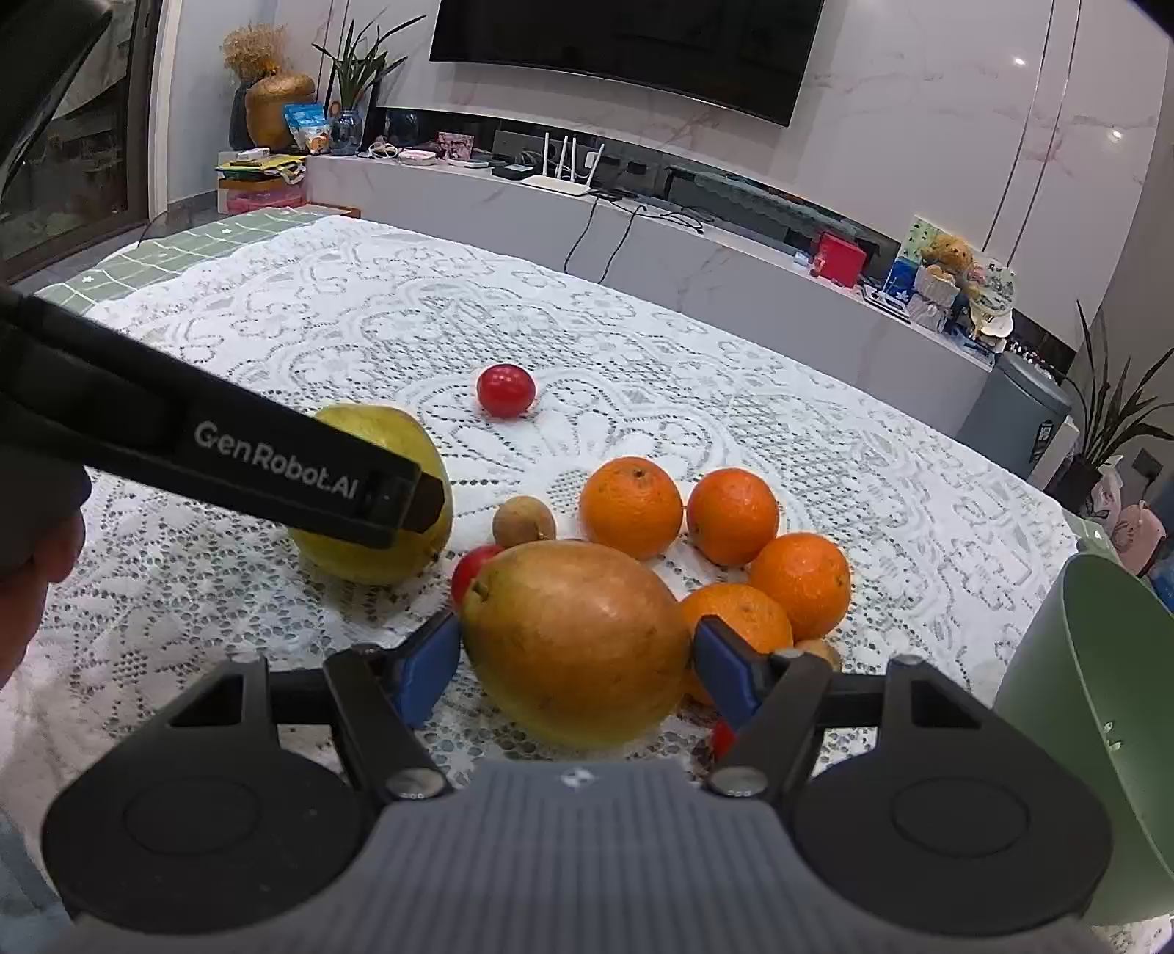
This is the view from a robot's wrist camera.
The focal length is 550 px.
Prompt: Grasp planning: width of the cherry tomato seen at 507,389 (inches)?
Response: 1.3 in

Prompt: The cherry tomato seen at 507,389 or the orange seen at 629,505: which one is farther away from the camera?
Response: the cherry tomato

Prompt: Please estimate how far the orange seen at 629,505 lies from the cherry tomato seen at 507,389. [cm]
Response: 11.1 cm

